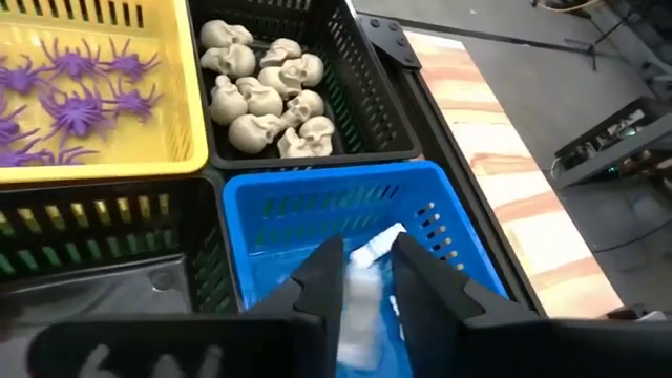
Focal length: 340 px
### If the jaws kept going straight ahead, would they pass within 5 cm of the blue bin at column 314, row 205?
yes

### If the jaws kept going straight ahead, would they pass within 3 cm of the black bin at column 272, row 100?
no

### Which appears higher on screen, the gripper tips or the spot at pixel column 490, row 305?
the gripper tips

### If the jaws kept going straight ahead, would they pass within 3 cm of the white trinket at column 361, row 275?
no

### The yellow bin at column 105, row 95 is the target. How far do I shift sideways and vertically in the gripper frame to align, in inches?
left by 5.4 in, then up by 1.6 in

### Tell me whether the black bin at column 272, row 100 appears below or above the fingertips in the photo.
above

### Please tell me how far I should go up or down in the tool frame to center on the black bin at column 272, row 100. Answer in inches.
up by 1.3 in

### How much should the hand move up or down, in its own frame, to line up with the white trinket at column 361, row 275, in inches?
down by 2.1 in

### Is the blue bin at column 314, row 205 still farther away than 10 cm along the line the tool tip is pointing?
no

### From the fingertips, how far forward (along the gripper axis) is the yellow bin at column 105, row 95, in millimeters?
93 mm

